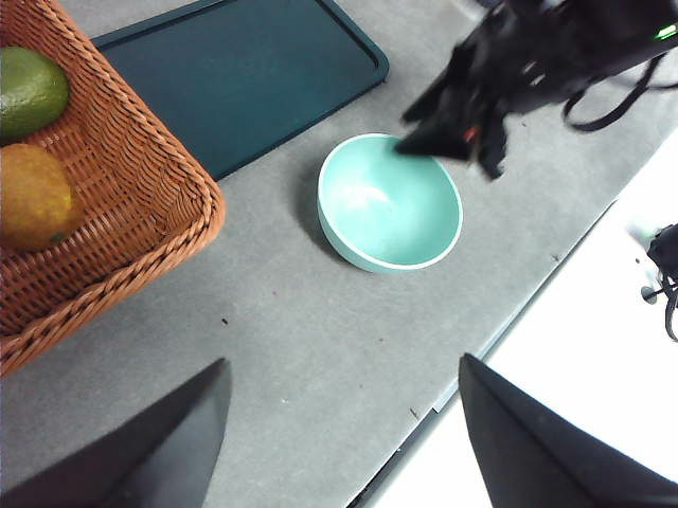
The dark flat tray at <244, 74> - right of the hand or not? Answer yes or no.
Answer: no
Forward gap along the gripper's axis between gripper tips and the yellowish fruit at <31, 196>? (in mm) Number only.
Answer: 183
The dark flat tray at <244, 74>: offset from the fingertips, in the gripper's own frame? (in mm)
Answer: 96 left; 71 up; 370 forward
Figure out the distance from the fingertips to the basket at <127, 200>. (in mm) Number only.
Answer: 297
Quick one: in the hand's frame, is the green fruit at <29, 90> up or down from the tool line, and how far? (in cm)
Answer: 6.1 up
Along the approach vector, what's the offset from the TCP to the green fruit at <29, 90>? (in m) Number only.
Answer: 0.233
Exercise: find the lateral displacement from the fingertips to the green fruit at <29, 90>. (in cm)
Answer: 21.2 left
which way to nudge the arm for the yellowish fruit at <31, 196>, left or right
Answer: left
